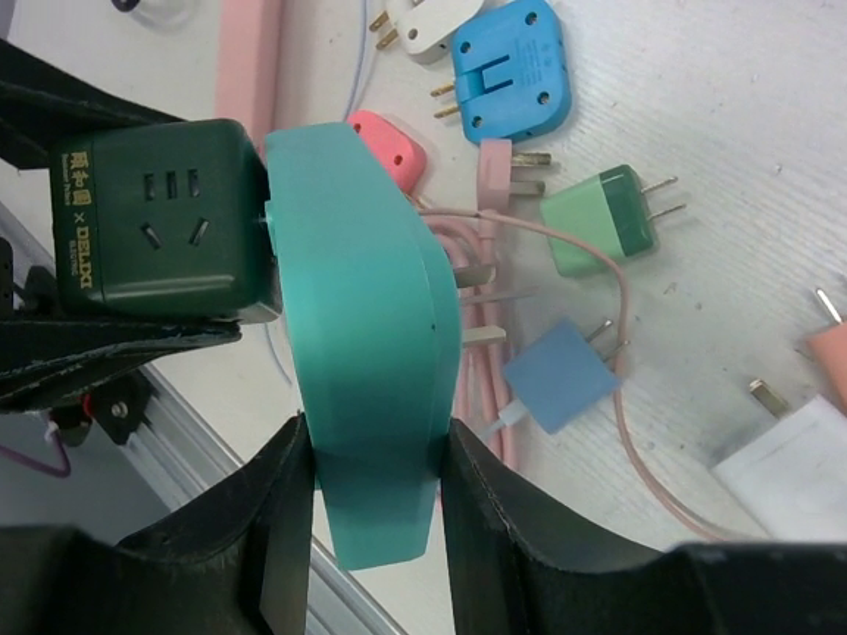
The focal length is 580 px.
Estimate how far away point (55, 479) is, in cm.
58.6
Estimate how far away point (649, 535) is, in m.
0.29
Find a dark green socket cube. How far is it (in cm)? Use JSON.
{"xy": [159, 205], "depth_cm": 16.1}
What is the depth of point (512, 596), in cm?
7.2
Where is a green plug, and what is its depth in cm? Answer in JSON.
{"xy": [603, 209], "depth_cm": 26.3}
